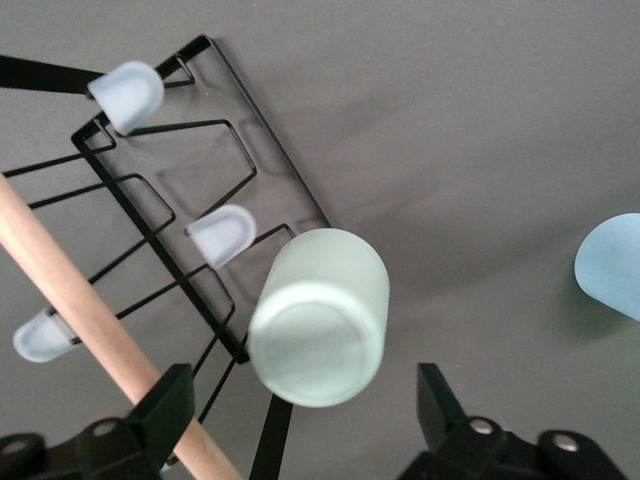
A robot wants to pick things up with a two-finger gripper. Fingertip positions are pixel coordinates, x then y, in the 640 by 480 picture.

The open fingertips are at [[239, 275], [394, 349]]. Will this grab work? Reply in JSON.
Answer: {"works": true}

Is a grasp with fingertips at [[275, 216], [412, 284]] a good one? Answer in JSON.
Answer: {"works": false, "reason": "slips"}

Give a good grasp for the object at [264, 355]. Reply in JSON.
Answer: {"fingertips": [[236, 305], [400, 321]]}

